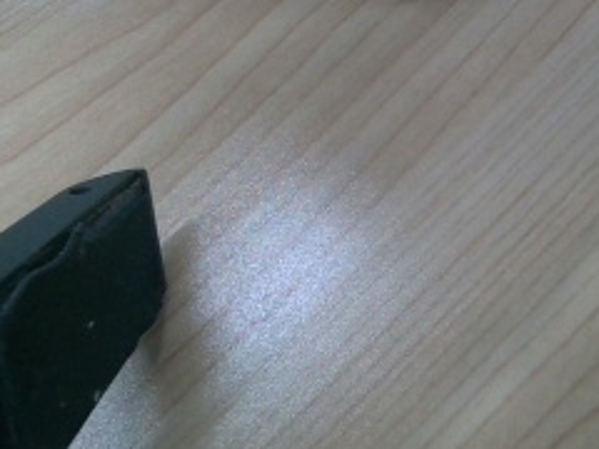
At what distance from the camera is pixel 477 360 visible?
0.093 meters

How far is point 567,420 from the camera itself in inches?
3.44

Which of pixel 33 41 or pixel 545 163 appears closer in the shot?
pixel 545 163

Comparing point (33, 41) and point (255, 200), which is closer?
point (255, 200)

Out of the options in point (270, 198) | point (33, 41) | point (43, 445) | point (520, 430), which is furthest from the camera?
point (33, 41)

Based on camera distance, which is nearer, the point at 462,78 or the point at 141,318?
the point at 141,318

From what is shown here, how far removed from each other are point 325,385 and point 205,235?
1.42 inches

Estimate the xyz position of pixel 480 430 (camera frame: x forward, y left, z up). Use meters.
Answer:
(0.089, -0.031, -0.035)

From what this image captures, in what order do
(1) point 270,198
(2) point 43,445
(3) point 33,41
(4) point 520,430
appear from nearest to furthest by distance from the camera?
(2) point 43,445, (4) point 520,430, (1) point 270,198, (3) point 33,41

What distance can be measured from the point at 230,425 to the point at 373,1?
0.308 ft

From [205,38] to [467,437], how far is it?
9.8 centimetres

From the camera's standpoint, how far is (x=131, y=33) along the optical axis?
0.127 meters

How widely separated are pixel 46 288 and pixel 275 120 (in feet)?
0.204

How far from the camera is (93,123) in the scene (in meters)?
0.119

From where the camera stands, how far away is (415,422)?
0.091 m

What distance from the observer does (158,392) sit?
0.325 ft

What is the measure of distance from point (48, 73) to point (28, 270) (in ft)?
0.254

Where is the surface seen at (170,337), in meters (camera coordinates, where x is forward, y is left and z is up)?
(0.102, 0.022, -0.020)

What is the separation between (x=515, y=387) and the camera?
0.297 feet

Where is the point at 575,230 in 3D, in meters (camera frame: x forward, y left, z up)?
(0.098, -0.053, -0.001)

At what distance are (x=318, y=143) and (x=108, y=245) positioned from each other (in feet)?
0.167

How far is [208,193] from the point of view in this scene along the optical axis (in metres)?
0.111

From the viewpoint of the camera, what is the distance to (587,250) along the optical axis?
3.79 inches
